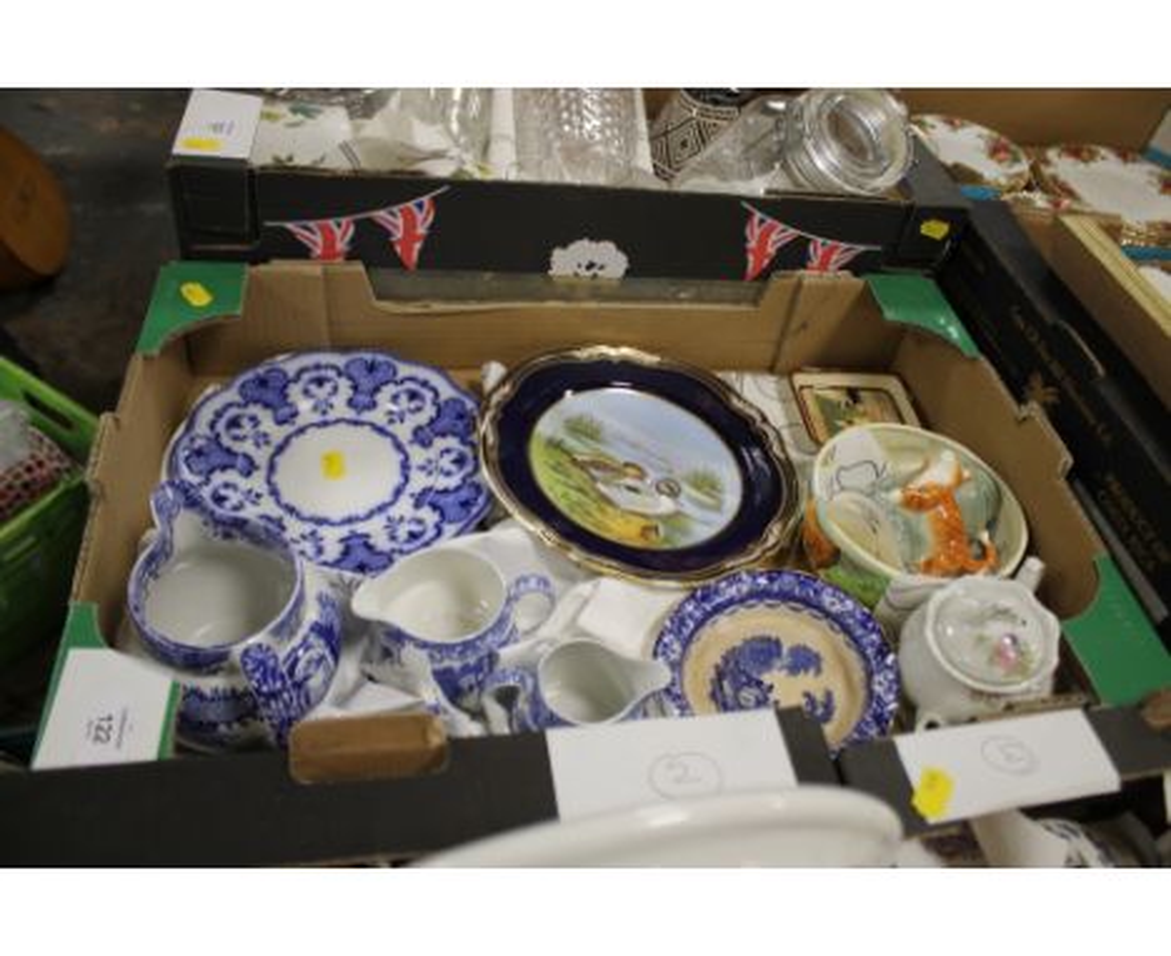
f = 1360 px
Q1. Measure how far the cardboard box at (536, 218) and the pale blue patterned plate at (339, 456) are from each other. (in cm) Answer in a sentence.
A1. That's roughly 23.3 centimetres.

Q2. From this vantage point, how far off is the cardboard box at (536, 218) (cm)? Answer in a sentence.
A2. I'd estimate 103.1 centimetres.

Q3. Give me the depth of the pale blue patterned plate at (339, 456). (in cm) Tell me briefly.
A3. Estimated at 101.5 centimetres.

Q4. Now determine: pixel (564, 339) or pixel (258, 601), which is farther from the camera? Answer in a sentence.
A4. It would be pixel (564, 339).

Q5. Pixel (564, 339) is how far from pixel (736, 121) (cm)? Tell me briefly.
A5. Approximately 23.6 centimetres.

